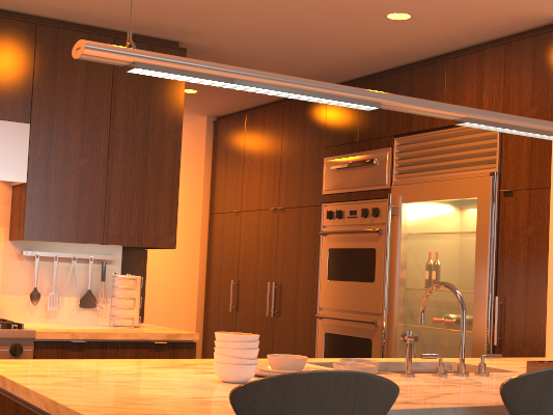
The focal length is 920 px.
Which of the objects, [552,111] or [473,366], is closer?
[473,366]

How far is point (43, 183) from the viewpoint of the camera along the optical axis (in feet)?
16.3

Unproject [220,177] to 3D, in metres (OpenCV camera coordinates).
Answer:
(-0.47, -0.25, 7.77)

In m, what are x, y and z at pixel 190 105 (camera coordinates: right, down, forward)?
(-0.70, -0.83, 7.48)

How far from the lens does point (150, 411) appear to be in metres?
2.15

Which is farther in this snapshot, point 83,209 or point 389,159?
point 389,159

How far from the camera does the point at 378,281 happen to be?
571cm

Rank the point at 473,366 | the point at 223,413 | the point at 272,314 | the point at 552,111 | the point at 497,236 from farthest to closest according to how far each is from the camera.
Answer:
the point at 272,314, the point at 497,236, the point at 552,111, the point at 473,366, the point at 223,413

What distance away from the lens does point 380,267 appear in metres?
5.71

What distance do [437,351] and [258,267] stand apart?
7.13 feet

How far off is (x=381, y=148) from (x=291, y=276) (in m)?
1.33

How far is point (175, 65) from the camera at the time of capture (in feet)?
8.92

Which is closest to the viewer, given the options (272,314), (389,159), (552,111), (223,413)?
(223,413)

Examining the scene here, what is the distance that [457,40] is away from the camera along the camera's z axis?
5115 millimetres

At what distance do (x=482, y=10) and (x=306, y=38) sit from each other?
1.09m

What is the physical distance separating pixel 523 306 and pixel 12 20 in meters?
3.06

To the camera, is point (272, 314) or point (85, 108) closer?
point (85, 108)

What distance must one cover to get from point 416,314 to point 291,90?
2758mm

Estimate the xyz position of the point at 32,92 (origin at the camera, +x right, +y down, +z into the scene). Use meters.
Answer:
(-1.31, -0.61, 4.95)

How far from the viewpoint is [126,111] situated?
521 cm

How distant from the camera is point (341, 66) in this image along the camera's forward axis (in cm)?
587

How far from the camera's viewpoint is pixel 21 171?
4898mm

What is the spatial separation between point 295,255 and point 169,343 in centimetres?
188
